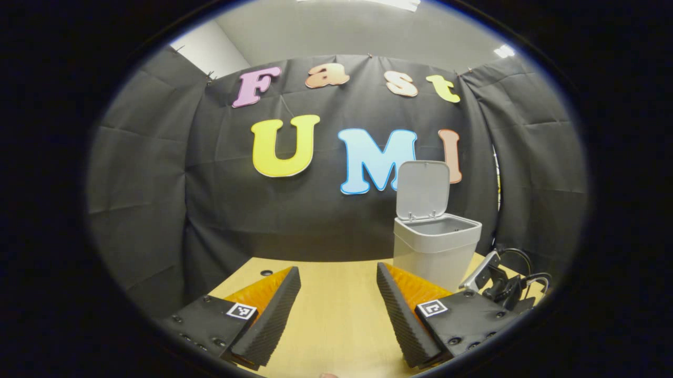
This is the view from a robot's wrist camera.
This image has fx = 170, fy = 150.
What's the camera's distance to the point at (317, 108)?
Looks like 717 mm.

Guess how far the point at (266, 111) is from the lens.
699 mm from the camera.

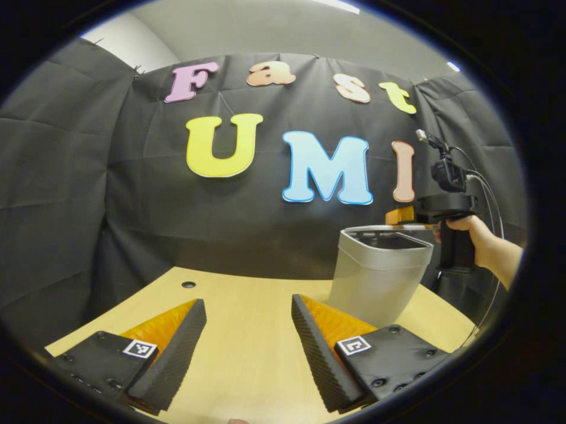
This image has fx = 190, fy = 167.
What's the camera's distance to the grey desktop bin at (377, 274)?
Looks like 355 mm.

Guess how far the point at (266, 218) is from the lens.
762 mm from the camera.

